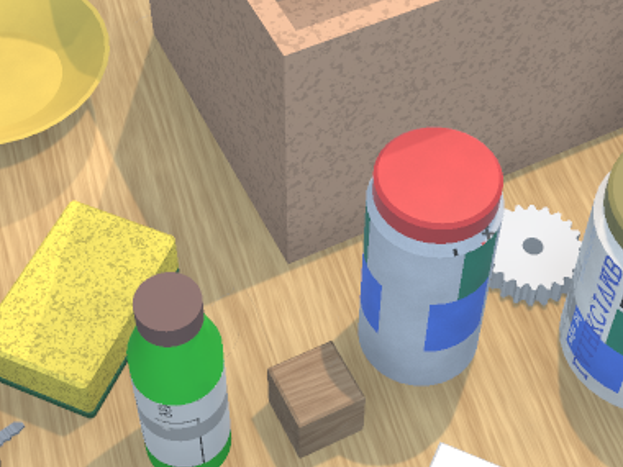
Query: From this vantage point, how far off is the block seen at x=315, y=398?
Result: Approximately 64.2 cm
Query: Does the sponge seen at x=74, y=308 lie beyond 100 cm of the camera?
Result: No
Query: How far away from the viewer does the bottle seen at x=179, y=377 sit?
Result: Approximately 57.8 cm
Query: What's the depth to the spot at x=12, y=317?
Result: Approximately 67.0 cm
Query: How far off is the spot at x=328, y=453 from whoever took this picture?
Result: Approximately 66.5 cm
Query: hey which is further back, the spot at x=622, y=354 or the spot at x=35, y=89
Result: The spot at x=35, y=89
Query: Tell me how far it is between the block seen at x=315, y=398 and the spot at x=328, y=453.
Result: Approximately 3.8 cm
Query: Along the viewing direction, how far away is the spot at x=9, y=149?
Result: Approximately 77.8 cm
